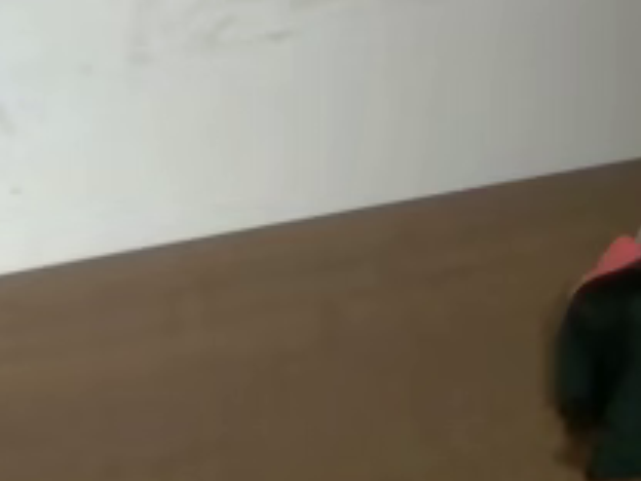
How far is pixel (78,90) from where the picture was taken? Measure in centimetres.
57.4cm.
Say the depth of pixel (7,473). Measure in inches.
16.2in.
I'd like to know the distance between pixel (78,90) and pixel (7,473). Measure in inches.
9.7in.
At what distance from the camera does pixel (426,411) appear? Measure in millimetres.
431mm.
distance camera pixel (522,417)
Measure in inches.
16.5in.
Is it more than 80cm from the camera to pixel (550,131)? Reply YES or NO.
NO.
